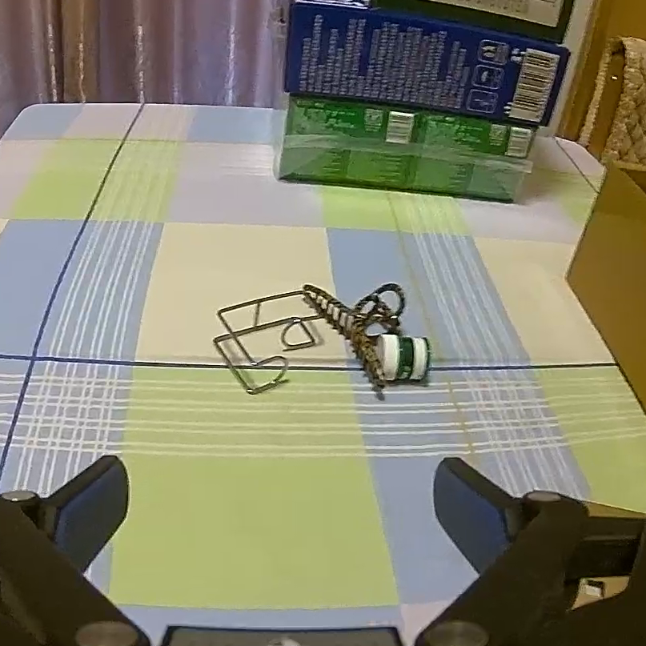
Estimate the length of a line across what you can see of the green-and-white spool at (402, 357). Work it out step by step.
Actual span ≈ 3.5 cm
Endpoints: (379, 357), (430, 357)
Span in the image = 430 - 379 = 51 px
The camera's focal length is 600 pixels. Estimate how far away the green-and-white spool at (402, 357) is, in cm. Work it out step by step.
Distance from the camera = focal length · actual span / span in the image = 600 · 3.5 / 51 = 41.2 cm
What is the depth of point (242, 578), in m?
0.288
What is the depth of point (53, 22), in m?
1.301
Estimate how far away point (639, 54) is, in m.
0.659
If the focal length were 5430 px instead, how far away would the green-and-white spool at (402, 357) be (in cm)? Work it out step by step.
Distance from the camera = focal length · actual span / span in the image = 5430 · 3.5 / 51 = 372.6 cm
